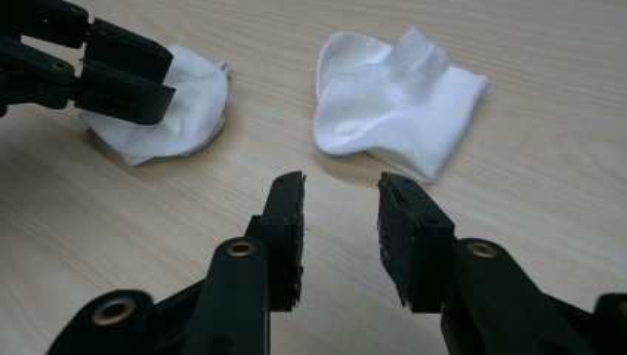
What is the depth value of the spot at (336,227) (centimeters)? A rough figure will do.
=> 16 cm.
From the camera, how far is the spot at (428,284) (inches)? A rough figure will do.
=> 3 in.
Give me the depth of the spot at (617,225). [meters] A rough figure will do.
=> 0.15 m, roughly.
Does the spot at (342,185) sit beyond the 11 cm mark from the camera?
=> yes
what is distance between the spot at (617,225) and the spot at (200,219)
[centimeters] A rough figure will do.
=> Approximately 20 cm.
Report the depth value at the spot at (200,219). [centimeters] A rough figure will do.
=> I'd say 17 cm.
